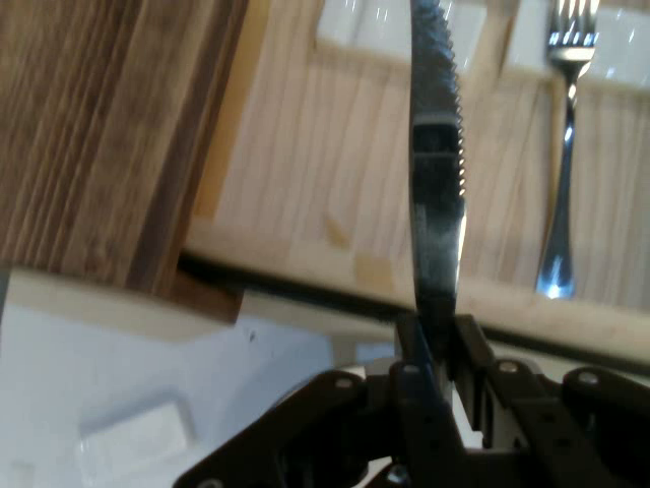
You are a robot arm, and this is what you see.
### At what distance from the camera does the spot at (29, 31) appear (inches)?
It's 12.8 in away.

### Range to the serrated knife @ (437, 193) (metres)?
Around 0.163 m.

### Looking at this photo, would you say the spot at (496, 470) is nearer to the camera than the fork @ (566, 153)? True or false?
True.

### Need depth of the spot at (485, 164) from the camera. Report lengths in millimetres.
390 mm.

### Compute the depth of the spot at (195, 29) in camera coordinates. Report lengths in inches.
About 12.2 in from the camera.

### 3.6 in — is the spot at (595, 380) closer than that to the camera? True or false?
False.

